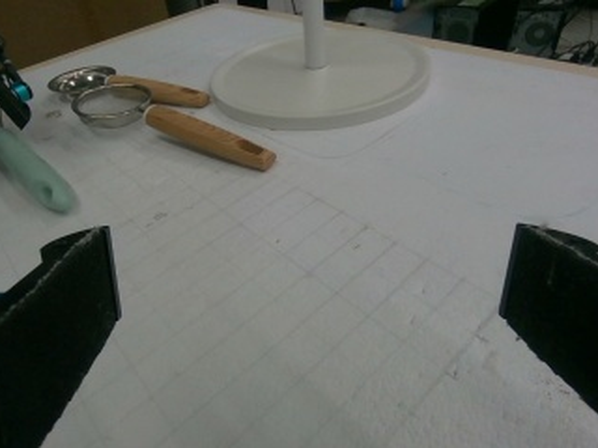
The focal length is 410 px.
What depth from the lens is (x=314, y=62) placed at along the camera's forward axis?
384 millimetres

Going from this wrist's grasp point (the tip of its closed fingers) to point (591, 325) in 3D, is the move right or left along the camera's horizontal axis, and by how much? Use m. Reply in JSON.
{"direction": "right", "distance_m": 0.052}

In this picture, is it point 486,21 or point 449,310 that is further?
point 486,21

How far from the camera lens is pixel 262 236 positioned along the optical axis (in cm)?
23.8

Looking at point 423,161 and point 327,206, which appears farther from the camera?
point 423,161

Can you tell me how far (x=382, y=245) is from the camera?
0.23 m

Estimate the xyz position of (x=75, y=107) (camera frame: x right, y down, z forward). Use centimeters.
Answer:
(-19.7, -10.3, 34.2)

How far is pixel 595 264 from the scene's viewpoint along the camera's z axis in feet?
0.24

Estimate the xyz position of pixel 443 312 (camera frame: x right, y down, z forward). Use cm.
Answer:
(6.5, 4.0, 19.1)

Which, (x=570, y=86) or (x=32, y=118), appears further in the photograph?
(x=32, y=118)

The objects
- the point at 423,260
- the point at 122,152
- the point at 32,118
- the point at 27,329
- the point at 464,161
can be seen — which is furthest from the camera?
the point at 32,118

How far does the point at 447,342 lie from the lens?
17.9 centimetres

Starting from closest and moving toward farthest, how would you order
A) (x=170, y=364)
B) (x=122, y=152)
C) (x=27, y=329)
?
(x=27, y=329) < (x=170, y=364) < (x=122, y=152)

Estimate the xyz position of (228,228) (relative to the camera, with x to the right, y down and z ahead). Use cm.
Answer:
(-4.3, 0.3, 24.5)

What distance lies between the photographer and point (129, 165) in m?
0.31

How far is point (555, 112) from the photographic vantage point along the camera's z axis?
1.033ft

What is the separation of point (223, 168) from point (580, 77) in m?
0.30

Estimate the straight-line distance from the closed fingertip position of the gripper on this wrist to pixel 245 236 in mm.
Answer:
130

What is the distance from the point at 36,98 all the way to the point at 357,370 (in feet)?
1.52

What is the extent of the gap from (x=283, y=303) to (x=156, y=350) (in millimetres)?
64

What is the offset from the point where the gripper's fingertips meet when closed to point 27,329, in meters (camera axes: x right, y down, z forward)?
(-0.040, 0.009, -0.056)

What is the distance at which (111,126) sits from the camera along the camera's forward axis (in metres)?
0.35

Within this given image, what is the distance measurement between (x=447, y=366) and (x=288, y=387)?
0.215 ft

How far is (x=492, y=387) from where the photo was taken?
0.538 ft

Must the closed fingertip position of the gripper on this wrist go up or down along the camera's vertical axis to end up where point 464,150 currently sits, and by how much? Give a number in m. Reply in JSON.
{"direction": "up", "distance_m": 0.057}

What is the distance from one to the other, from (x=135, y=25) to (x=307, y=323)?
2.07 metres

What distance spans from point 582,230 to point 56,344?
24.6 centimetres
